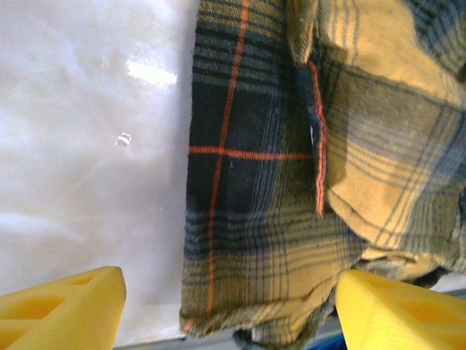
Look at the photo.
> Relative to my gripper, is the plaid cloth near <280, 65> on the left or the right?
Right.
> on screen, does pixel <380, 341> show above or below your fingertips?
Below.
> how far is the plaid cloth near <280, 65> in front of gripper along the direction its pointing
Approx. 4 centimetres.
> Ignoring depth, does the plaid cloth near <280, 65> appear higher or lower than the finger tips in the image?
Higher.
